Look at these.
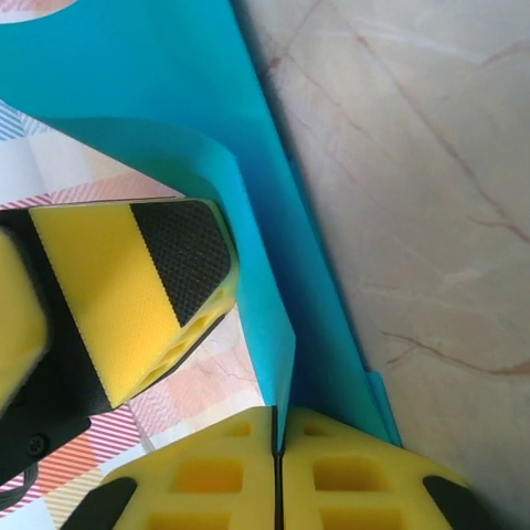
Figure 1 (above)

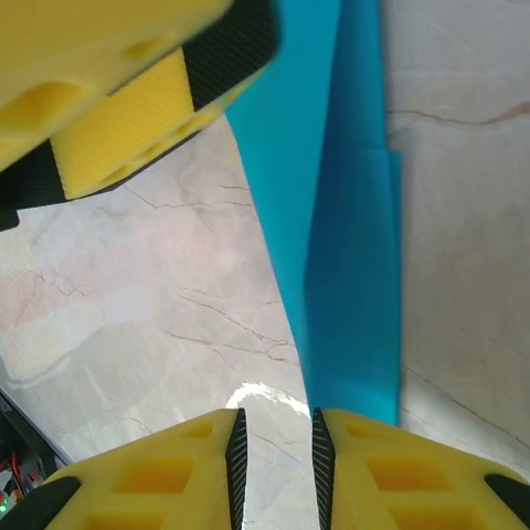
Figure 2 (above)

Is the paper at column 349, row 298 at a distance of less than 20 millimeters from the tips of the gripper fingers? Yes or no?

No.

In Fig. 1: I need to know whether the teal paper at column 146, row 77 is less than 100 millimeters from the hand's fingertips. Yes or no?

Yes.

